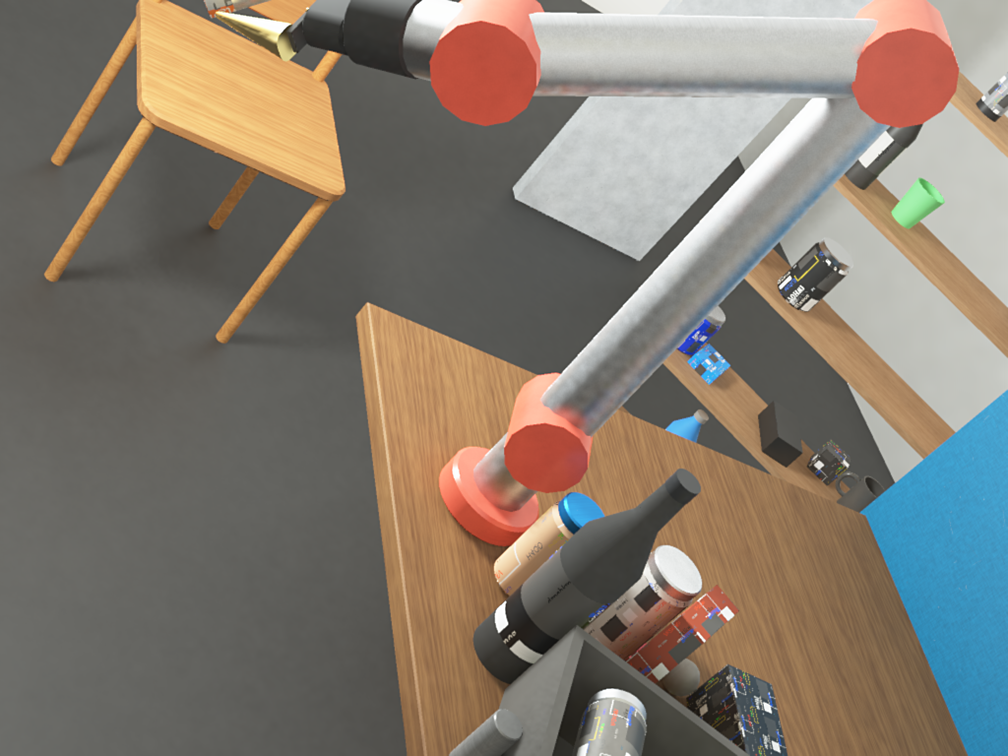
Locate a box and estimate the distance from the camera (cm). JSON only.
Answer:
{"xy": [684, 635], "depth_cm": 147.2}

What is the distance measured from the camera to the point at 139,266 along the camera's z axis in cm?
308.7

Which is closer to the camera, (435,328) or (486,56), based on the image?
(486,56)

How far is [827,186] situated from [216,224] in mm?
2190

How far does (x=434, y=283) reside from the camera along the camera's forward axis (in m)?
3.784

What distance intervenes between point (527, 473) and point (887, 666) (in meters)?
0.717

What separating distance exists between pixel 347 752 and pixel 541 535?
45.24 inches

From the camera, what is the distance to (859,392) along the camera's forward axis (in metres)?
2.902

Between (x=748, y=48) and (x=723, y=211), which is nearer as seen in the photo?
(x=748, y=48)

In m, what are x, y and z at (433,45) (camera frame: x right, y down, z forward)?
(-0.061, -0.286, 1.251)

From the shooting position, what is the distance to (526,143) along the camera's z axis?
4.733m

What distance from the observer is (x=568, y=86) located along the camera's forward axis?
49.60 inches

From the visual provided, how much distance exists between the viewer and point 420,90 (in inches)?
177.71

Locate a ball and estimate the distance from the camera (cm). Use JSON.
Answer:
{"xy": [682, 678], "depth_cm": 163.0}

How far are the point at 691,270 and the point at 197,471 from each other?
1.572m

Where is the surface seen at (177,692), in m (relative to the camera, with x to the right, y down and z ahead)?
(-0.540, 0.520, 2.404)

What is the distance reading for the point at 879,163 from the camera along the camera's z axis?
2.816 meters

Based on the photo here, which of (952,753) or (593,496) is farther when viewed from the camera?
(952,753)

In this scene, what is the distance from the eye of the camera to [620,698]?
4.561 ft
